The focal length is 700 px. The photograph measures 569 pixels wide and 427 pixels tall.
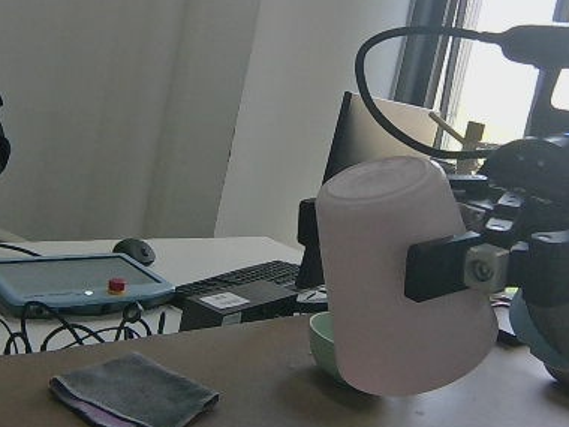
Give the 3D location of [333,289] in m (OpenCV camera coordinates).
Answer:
(0.020, 0.031, 0.291)

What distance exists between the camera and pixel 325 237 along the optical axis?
0.944ft

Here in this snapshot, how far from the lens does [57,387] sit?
2.244 ft

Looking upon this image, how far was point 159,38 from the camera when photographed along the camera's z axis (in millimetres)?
2641

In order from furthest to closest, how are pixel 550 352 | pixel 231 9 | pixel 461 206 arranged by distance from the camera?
1. pixel 231 9
2. pixel 550 352
3. pixel 461 206

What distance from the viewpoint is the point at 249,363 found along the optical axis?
85.7cm

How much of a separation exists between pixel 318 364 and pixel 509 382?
0.957 ft

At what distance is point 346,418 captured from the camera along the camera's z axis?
764mm

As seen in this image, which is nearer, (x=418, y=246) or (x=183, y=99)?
(x=418, y=246)

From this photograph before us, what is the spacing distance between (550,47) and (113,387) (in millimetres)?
537

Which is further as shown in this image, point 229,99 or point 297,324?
point 229,99

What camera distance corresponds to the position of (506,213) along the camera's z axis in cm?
30.1

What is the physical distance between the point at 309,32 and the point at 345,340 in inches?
98.99

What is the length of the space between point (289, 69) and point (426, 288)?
8.098ft

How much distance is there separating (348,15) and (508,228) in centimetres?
267.6

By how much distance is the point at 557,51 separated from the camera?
0.340 m

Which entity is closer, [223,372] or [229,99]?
[223,372]

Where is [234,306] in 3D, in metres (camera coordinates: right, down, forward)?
(-0.083, 0.152, 1.162)

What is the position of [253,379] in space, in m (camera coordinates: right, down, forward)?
(-0.035, 0.189, 0.812)

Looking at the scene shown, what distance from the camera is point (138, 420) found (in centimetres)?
65.5

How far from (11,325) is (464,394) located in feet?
2.154

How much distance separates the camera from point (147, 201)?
2.802 m

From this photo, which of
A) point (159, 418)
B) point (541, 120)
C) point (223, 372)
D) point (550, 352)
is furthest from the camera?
point (223, 372)
